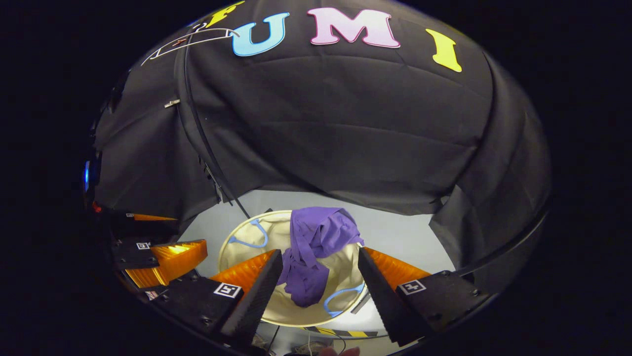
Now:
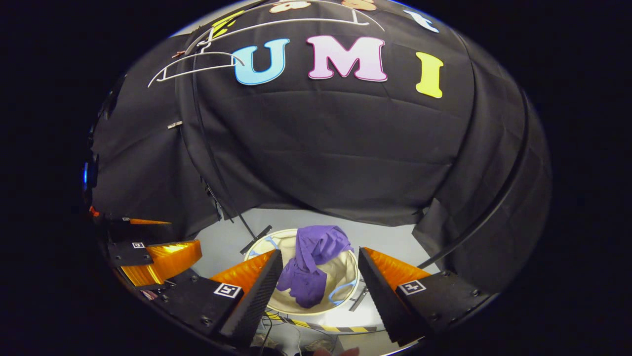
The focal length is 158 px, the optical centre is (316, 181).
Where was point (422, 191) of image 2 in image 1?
[443, 176]
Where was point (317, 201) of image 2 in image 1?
[324, 182]
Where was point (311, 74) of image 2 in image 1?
[313, 40]
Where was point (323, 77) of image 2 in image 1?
[327, 42]
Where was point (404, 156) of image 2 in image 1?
[424, 132]
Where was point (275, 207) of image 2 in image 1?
[278, 189]
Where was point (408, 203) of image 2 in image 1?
[426, 189]
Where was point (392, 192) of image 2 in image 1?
[410, 174]
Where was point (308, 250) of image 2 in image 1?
[305, 240]
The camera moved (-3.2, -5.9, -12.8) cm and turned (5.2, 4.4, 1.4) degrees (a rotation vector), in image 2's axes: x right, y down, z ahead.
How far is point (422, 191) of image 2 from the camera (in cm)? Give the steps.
Match in image 1: (443, 176)
Lens distortion: too large to triangulate
Depth by eye ≈ 87.3 cm
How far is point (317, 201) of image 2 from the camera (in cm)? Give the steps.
Match in image 1: (324, 182)
Lens distortion: small
With the camera's turn undone = (324, 182) rotated by (-5.2, -4.4, -1.4) degrees = (312, 196)
Parallax in x = 312 − 317 = -5 px, too small to triangulate
Depth by eye ≈ 106.7 cm
